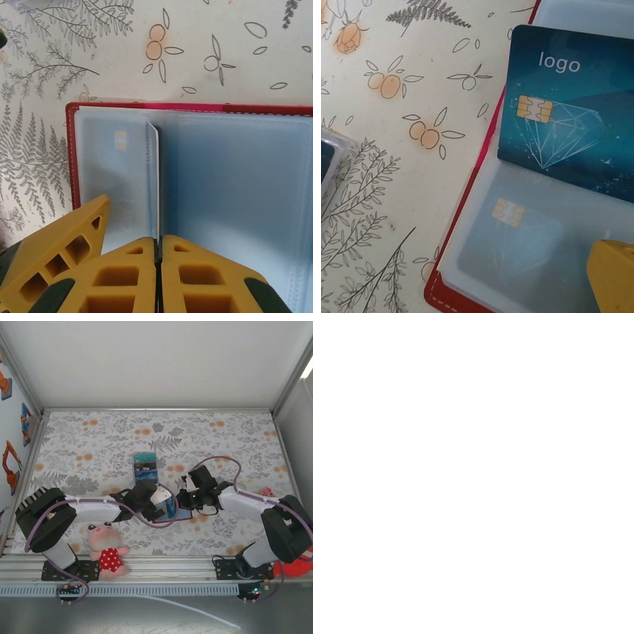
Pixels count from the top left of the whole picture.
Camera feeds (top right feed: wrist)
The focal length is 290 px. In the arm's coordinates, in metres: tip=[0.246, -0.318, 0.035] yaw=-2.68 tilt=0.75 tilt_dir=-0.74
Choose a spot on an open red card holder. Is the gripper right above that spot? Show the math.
Open red card holder: pixel (461, 307)
Going straight down, the gripper lands at: (463, 250)
Offset right in the image ≈ -0.003 m
Offset up in the image ≈ -0.022 m
Image right, in the arm's axes = (cos(yaw), sin(yaw)) = (cos(-2.68), sin(-2.68)) = (-0.895, -0.445)
Image up, in the arm's axes = (-sin(yaw), cos(yaw)) = (0.445, -0.895)
Move = offset right × image right + offset up × image up = -0.003 × (-0.895, -0.445) + (-0.022) × (0.445, -0.895) = (-0.007, 0.021) m
New position = tip + move = (0.246, -0.318) + (-0.007, 0.021) = (0.239, -0.297) m
Distance to move = √((-0.007)² + 0.021²) = 0.022 m
Lined up (within 0.02 m)? 0.022 ≥ 0.02, so no
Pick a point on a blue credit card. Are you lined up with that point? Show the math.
Blue credit card: pixel (584, 129)
Going straight down, the gripper lands at: (463, 250)
Offset right in the image ≈ 0.045 m
Offset up in the image ≈ 0.039 m
Image right, in the arm's axes = (cos(yaw), sin(yaw)) = (cos(-2.68), sin(-2.68)) = (-0.895, -0.445)
Image up, in the arm's axes = (-sin(yaw), cos(yaw)) = (0.445, -0.895)
Move = offset right × image right + offset up × image up = 0.045 × (-0.895, -0.445) + 0.039 × (0.445, -0.895) = (-0.023, -0.055) m
New position = tip + move = (0.246, -0.318) + (-0.023, -0.055) = (0.223, -0.373) m
Distance to move = √((-0.023)² + (-0.055)²) = 0.060 m
Lined up (within 0.02 m)? 0.060 ≥ 0.02, so no
